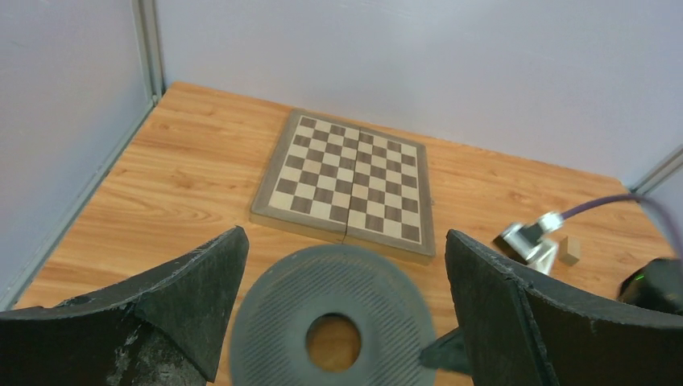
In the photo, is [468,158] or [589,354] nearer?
[589,354]

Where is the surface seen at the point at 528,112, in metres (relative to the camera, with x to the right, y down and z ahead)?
(0.399, -0.186, 0.763)

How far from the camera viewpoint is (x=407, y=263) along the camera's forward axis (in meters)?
0.54

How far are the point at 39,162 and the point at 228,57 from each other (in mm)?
374

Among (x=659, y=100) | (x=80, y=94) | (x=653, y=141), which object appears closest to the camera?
(x=80, y=94)

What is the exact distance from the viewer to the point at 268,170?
0.56 metres

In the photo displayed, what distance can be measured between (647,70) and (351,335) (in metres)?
0.79

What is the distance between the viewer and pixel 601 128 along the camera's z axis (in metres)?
0.79

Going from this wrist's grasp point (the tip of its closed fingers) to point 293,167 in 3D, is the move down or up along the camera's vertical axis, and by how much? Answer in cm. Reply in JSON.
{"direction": "up", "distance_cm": 6.5}

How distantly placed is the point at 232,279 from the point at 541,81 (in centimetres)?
77.7

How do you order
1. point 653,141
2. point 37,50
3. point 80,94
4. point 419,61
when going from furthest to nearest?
point 653,141
point 419,61
point 80,94
point 37,50

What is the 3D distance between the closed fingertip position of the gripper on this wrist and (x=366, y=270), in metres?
0.24

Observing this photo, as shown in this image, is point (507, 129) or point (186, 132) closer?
point (186, 132)

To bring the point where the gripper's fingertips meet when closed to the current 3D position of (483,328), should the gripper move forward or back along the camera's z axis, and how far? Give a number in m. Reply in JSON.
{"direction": "back", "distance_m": 0.041}

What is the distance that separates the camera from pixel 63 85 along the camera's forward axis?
0.44 m

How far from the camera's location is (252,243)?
493 millimetres

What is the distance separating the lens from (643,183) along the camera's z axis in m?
0.90

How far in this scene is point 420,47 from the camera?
662 millimetres

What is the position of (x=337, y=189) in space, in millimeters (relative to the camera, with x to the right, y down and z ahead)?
(-18, -11, 574)

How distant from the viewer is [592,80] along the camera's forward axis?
71.0 cm

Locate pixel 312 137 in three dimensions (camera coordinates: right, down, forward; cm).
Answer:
(-6.7, -10.9, 65.1)

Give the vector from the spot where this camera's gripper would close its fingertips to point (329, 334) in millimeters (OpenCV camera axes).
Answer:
(-18, 132, 225)

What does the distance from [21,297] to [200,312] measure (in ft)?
1.38

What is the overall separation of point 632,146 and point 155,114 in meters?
1.05

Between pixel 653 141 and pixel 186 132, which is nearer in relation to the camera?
pixel 186 132

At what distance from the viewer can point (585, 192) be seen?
817 millimetres

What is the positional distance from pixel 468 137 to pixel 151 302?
0.82 m
